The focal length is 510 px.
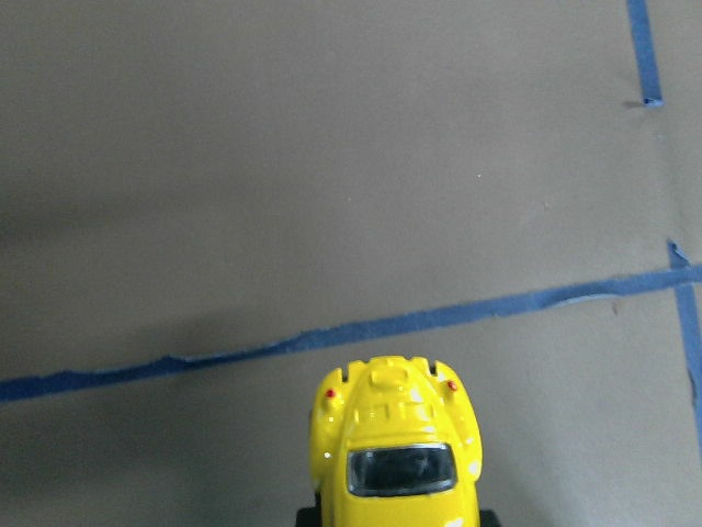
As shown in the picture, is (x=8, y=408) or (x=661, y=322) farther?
(x=661, y=322)

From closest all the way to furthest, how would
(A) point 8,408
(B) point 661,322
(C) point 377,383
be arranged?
(C) point 377,383 → (A) point 8,408 → (B) point 661,322

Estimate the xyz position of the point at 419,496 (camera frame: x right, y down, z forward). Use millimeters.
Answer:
(17, 59, 128)

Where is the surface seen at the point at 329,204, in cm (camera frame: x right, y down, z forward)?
(-1.1, -2.7, 24.0)

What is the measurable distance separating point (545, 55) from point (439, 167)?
0.252 feet

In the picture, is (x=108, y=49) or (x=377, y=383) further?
(x=108, y=49)

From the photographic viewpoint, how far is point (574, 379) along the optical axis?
0.248 meters

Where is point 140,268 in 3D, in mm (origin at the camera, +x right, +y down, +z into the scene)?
(-97, 3, 234)

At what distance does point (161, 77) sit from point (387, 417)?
18.9cm

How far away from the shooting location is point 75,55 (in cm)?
23.3

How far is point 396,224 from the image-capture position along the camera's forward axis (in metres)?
0.242

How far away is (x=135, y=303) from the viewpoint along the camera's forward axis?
233 millimetres

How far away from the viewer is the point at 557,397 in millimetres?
247

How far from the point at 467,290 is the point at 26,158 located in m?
0.213

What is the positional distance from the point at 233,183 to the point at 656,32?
223 mm

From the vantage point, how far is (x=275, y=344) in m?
0.237

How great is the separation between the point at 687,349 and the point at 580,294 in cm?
6.2

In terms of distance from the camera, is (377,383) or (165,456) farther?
(165,456)

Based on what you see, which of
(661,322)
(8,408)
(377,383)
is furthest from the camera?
(661,322)

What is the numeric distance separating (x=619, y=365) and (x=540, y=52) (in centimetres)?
15.8

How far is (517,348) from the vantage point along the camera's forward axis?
0.806ft

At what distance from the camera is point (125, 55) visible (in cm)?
23.4

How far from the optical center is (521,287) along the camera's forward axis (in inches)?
9.69
